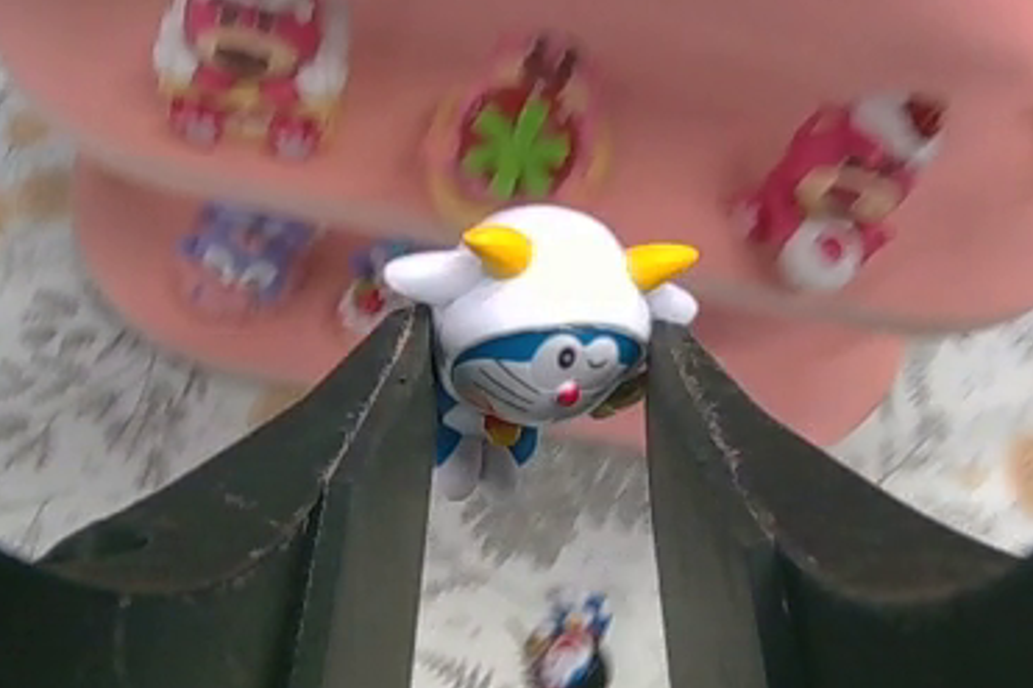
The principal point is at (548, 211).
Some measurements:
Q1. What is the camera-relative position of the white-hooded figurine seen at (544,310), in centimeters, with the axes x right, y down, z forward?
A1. (-0.1, 1.2, 13.1)

